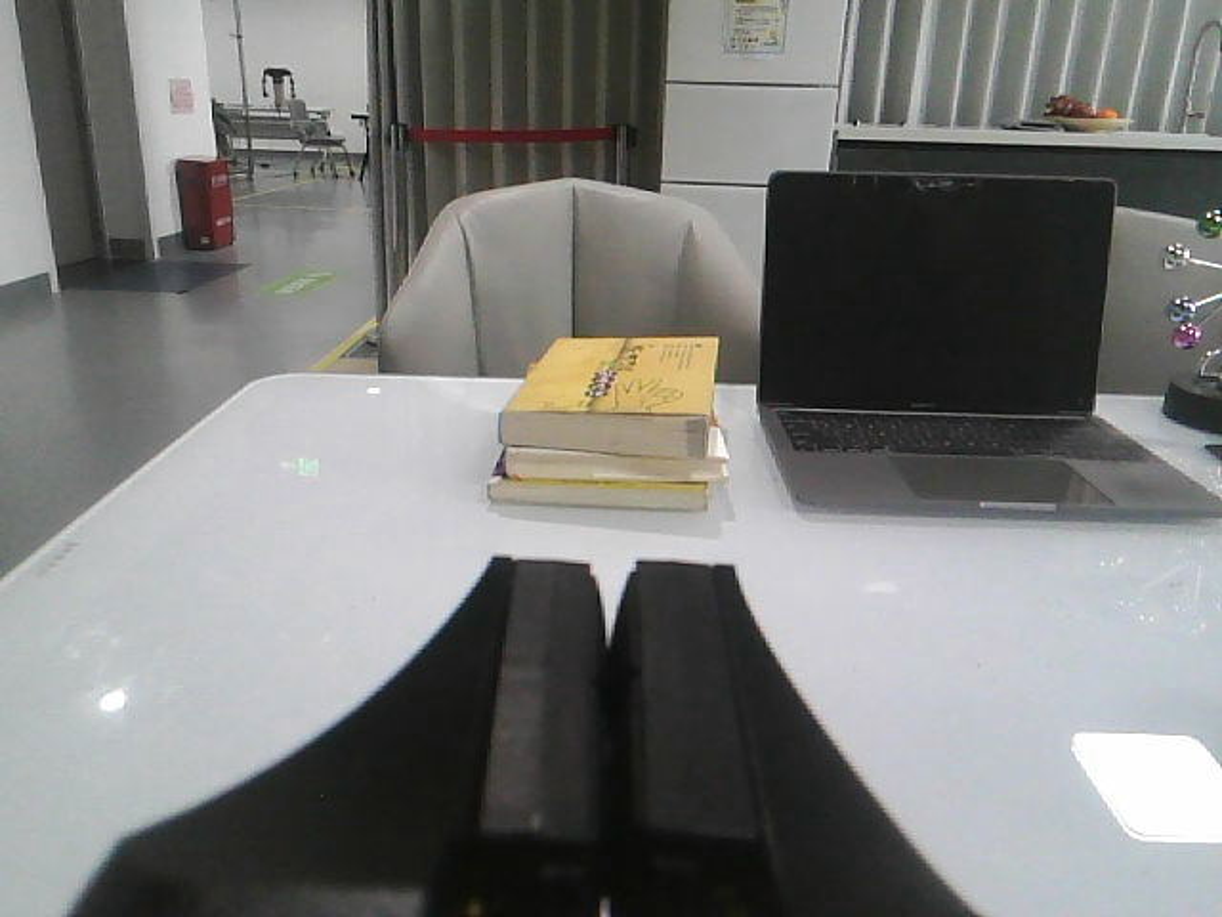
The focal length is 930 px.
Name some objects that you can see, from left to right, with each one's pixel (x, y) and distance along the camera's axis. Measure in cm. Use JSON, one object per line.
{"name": "beige armchair", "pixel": [497, 276], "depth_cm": 113.9}
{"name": "yellow book", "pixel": [652, 495], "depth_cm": 63.3}
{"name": "yellow book", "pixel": [653, 396], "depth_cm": 65.8}
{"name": "laptop", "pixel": [930, 342], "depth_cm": 81.9}
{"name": "beige armchair", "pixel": [1137, 354], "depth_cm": 105.8}
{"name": "white square paper", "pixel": [1159, 788], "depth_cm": 39.2}
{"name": "molecular model", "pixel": [1188, 314], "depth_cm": 81.4}

